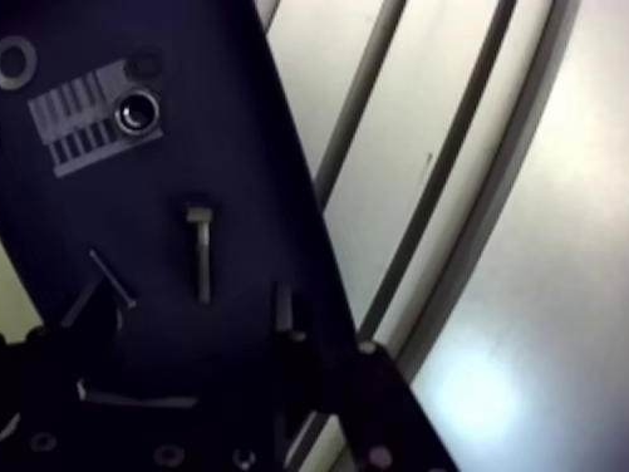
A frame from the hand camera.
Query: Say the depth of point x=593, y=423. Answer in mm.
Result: About 289 mm.
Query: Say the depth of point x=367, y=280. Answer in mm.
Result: About 230 mm.
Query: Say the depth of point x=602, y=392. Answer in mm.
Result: About 278 mm.
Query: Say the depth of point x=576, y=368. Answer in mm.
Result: About 263 mm.
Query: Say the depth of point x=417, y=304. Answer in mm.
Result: About 241 mm.
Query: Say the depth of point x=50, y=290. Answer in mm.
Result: About 187 mm.
